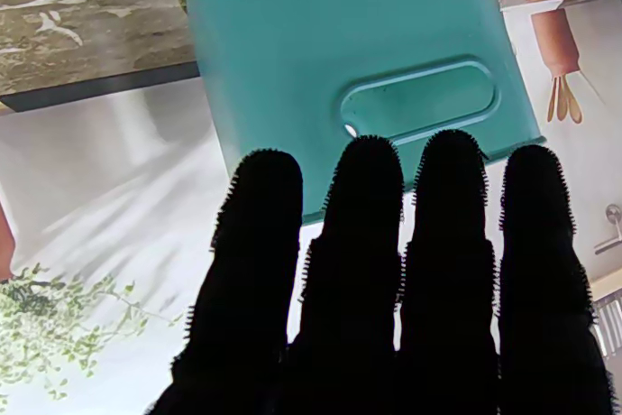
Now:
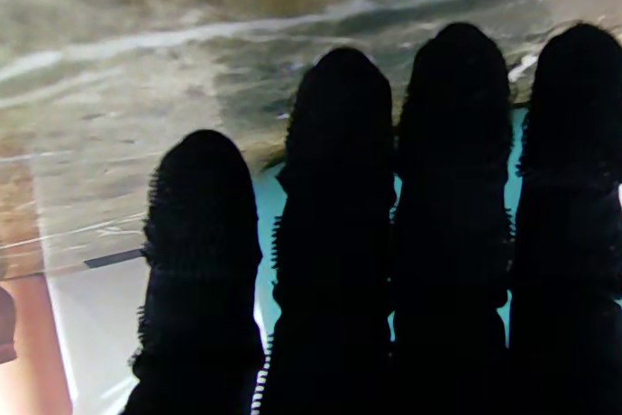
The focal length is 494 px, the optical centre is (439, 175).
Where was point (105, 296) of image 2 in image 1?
[36, 140]
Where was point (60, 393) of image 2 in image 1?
[0, 229]
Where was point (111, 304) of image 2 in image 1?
[43, 148]
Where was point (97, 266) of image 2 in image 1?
[23, 110]
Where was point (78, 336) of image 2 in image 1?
[11, 177]
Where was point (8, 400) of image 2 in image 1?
out of view
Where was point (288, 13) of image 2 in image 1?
out of view
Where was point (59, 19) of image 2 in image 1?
out of view
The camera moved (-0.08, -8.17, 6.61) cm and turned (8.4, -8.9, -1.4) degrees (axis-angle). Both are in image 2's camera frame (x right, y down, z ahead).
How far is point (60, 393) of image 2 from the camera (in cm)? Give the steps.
In image 1: (0, 229)
Lens distortion: too large to triangulate
Depth by eye ≈ 42.7 cm
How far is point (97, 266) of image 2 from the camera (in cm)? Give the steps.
In image 1: (23, 110)
Lens distortion: small
With the camera's turn undone = (23, 110) rotated by (-8.4, 8.9, 1.4) degrees = (143, 178)
Disparity in y = 178 - 266 = -88 px
Pixels from centre = 178 - 175 = 3 px
Depth = (focal length · move down - pixels from centre · move ahead) / disparity = (494 · (-8.17) - 3 · 6.61) / (-88) = (-4035.98 - 19.83) / (-88) = -4055.81 / (-88) = 46.1 cm
